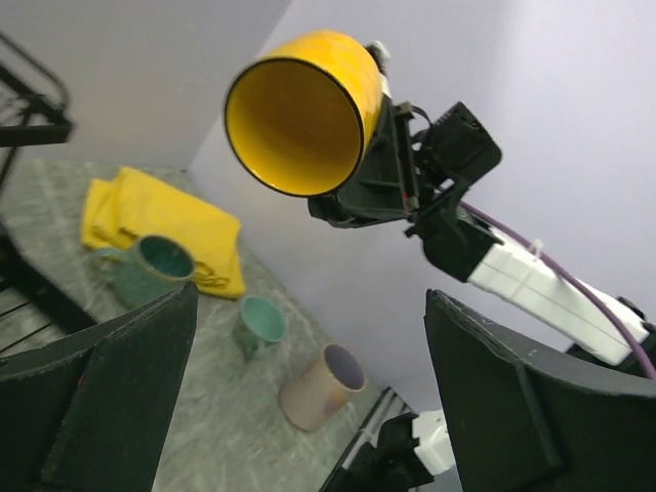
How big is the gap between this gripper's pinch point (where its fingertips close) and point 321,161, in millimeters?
152

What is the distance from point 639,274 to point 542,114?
31.1cm

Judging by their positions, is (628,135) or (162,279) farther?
(628,135)

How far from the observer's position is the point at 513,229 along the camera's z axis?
2.367ft

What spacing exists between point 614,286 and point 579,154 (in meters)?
0.231

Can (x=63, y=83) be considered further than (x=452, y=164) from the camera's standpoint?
Yes

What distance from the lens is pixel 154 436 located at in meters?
0.113

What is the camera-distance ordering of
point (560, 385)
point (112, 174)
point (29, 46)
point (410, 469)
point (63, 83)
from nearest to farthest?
1. point (560, 385)
2. point (410, 469)
3. point (29, 46)
4. point (63, 83)
5. point (112, 174)

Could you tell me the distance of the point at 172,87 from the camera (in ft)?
2.577

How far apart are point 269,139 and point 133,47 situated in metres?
0.551

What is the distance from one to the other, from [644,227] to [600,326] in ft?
1.172

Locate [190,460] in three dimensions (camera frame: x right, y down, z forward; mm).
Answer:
(-162, 252, 471)

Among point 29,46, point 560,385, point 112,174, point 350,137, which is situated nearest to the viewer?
point 560,385

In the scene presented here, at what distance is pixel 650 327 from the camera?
39.4 centimetres

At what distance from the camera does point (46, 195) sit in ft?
2.073

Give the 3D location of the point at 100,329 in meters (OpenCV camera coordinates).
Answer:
(-0.057, 0.020, 0.100)

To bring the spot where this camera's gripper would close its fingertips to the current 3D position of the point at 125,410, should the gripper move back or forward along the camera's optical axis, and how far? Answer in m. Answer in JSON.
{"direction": "back", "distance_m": 0.052}

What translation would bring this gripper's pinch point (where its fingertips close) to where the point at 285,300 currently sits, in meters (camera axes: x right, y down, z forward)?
(-0.082, 0.094, 0.707)

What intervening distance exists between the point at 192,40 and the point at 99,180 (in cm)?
30.8

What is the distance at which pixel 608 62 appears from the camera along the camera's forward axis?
2.109 feet

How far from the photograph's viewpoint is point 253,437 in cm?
55.2

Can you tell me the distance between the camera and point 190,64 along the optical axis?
77.4cm

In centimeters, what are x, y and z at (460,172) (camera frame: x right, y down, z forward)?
(13.0, -7.4, 38.8)

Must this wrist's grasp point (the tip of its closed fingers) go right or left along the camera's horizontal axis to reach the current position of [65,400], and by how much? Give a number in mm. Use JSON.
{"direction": "left", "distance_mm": 44}

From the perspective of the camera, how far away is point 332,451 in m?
0.627

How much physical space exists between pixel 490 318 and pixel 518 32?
0.507 meters

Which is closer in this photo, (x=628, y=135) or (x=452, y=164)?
(x=452, y=164)
